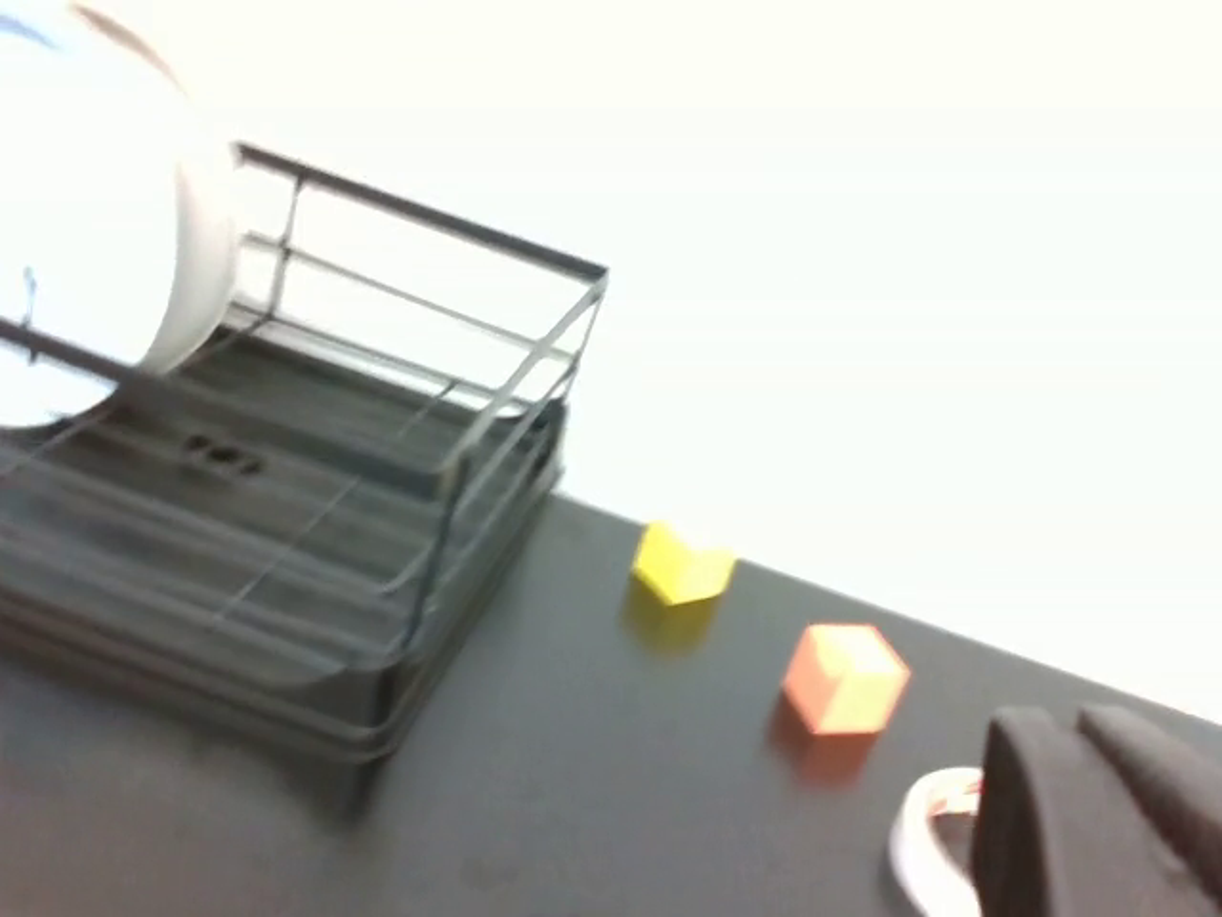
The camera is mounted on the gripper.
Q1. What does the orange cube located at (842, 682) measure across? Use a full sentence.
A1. The span of the orange cube located at (842, 682) from edge to edge is 5.6 centimetres.

